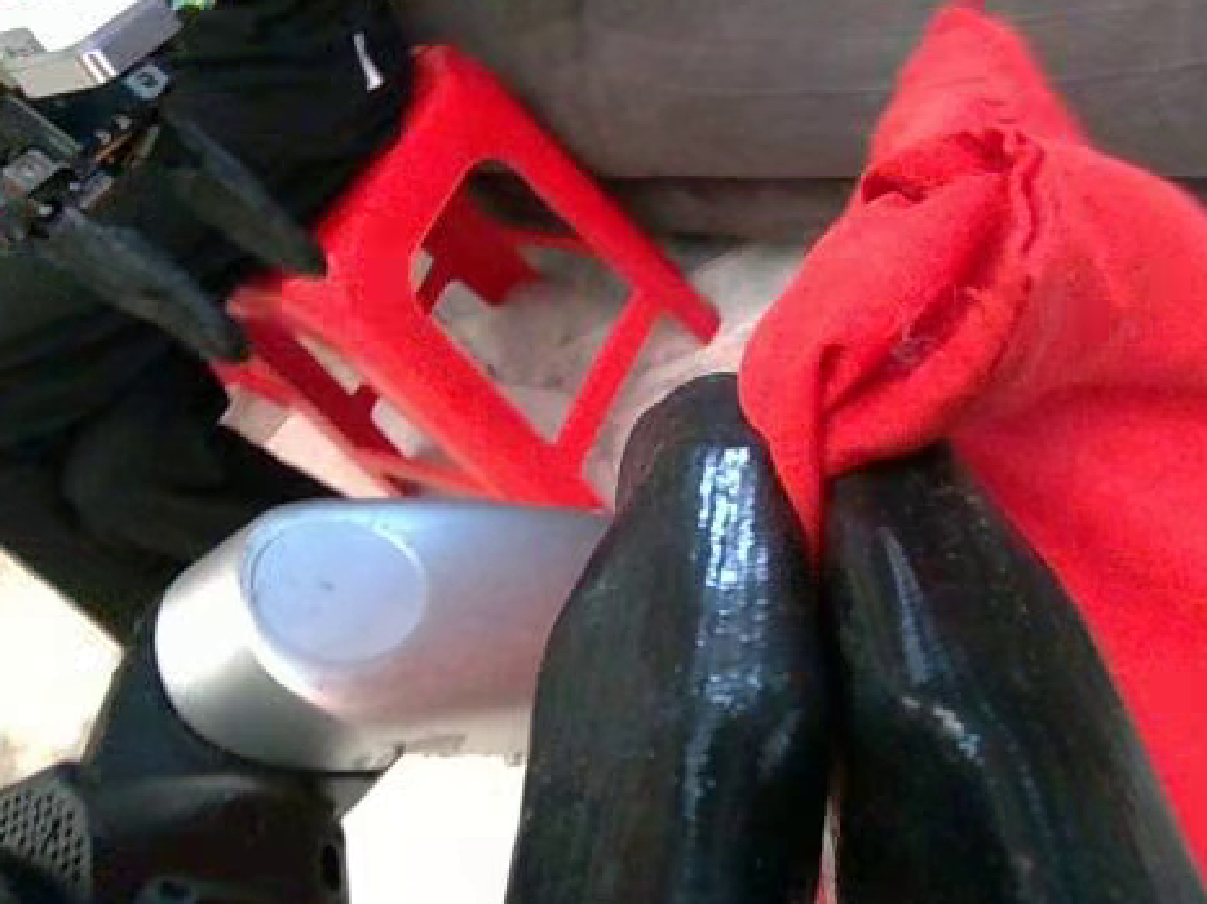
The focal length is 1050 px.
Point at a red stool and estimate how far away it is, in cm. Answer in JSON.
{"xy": [407, 205], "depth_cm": 86.6}
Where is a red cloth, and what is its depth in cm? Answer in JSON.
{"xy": [1022, 298], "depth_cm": 7.1}
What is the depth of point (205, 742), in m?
0.309
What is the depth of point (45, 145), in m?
0.333
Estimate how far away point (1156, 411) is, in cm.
11.0
